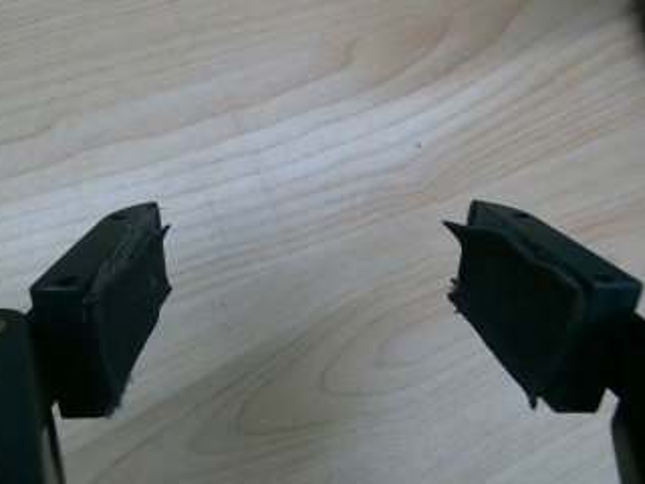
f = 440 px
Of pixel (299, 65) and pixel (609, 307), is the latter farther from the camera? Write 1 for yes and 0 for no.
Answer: 0
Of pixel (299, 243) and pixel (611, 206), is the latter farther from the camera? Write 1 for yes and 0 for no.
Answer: 1
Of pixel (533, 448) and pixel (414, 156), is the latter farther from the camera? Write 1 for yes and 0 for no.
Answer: 1
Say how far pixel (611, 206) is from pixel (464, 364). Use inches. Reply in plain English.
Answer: Roughly 3.8 inches in a straight line.
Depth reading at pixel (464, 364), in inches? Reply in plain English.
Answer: Estimated at 6.1 inches.
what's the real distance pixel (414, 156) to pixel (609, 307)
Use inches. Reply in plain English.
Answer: 4.7 inches
